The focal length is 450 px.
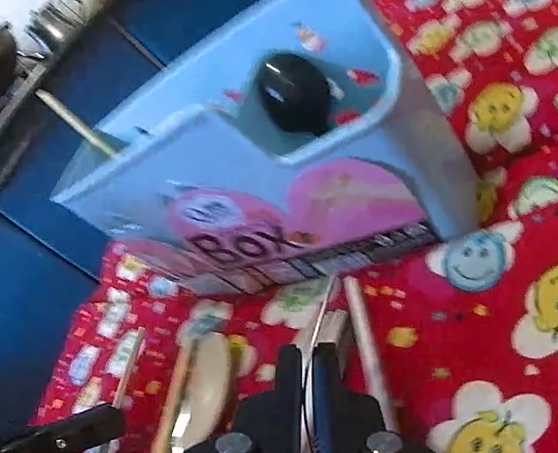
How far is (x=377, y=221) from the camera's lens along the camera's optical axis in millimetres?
176

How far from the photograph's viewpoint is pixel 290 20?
0.570 feet

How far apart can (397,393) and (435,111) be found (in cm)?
11.3

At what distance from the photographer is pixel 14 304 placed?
71.3cm

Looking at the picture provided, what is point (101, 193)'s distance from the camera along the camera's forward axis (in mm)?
206

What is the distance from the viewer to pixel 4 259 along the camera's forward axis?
2.261 ft

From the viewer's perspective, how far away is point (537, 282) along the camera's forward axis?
132 mm

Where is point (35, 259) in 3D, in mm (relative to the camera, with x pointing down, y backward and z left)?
(54, -718, 436)

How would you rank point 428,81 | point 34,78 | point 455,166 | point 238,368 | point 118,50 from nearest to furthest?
point 455,166 → point 238,368 → point 428,81 → point 34,78 → point 118,50

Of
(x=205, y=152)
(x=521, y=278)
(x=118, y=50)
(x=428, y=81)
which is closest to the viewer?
(x=521, y=278)

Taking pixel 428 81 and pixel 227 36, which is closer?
pixel 227 36

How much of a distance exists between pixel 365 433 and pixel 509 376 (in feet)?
0.217

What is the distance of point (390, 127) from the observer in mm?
143

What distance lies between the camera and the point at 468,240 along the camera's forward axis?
164mm

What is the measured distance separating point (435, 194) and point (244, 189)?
7.4 centimetres

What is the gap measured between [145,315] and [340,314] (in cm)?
18.8

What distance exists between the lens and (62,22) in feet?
3.142

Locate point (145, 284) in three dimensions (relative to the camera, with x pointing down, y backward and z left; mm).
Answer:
(48, -366, 113)

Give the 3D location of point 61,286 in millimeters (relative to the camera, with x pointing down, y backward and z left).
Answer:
(107, -753, 402)

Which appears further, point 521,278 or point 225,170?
point 225,170

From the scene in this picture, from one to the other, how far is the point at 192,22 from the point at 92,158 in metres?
0.589

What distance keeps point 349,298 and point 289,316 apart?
39 millimetres

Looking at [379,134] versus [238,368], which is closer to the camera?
[379,134]
